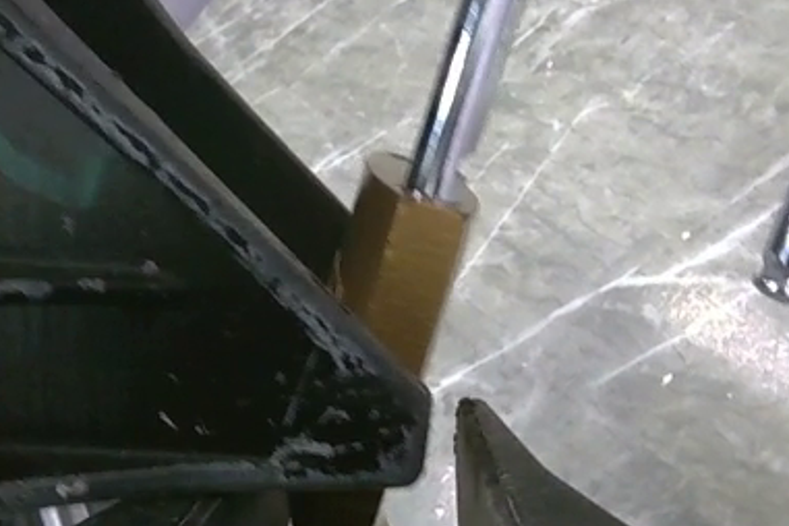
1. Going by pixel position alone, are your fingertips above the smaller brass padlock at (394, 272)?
no
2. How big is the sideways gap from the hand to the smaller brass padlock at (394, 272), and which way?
right 0.5 centimetres
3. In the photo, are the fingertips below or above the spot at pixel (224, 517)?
above
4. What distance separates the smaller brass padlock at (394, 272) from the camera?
9.8 centimetres
